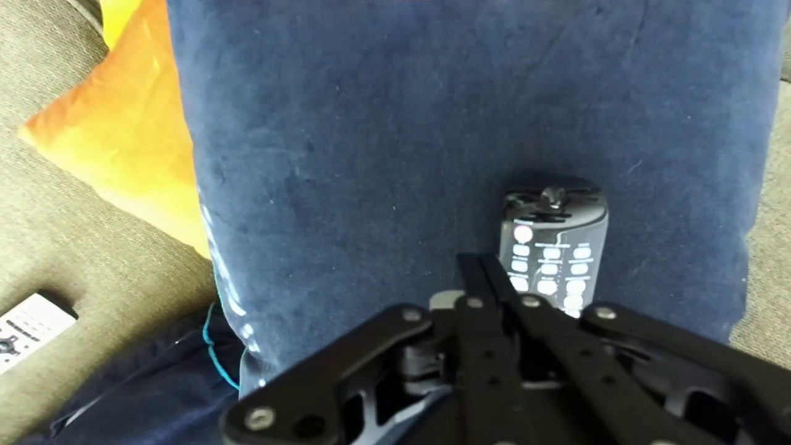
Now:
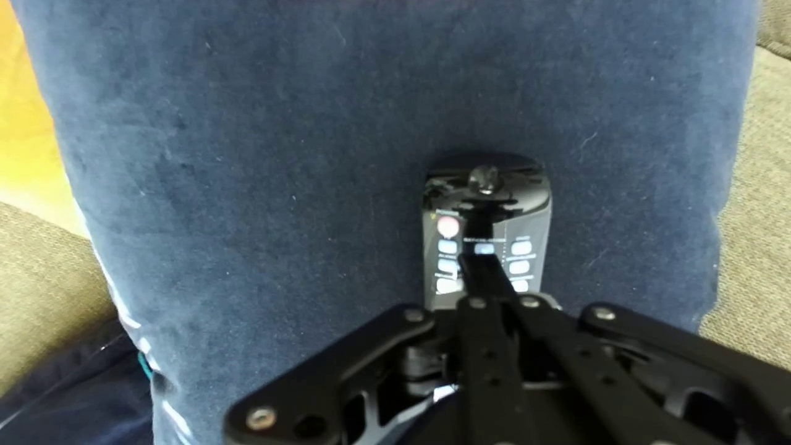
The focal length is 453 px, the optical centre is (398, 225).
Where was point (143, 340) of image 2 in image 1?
[247, 326]
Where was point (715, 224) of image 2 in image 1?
[743, 242]
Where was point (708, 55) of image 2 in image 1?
[737, 98]
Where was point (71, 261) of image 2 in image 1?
[151, 263]
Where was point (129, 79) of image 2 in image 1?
[273, 112]
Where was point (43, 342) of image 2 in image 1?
[120, 336]
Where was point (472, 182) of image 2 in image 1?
[543, 198]
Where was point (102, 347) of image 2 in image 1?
[176, 341]
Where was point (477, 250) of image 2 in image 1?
[545, 253]
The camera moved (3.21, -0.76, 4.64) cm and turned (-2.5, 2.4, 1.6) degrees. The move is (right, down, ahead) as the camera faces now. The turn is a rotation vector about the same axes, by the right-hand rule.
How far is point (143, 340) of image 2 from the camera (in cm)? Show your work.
In image 1: (247, 326)
Lens distortion: small
Corrected for the turn = (247, 326) rotated by (2.5, -2.4, -1.6) degrees = (230, 311)
Disparity in x = 230 − 143 = 87 px
Pixels from centre = 230 − 398 = -168 px
Depth = (focal length × move right − pixels from centre × move ahead) / disparity = (453 × 3.21 − (-168) × 4.64) / 87 = (1454.13 − (-779.52)) / 87 = 2233.65 / 87 = 25.7 cm
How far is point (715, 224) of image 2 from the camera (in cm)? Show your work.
In image 1: (743, 242)
Lens distortion: small
Corrected for the turn = (743, 242) rotated by (2.5, -2.4, -1.6) degrees = (714, 213)
Disparity in y = 213 − 224 = -11 px
Pixels from centre = 213 − 225 = -12 px
Depth = (focal length × move down − pixels from centre × move ahead) / disparity = (453 × (-0.76) − (-12) × 4.64) / (-11) = (-344.28 − (-55.68)) / (-11) = -288.6 / (-11) = 26.2 cm
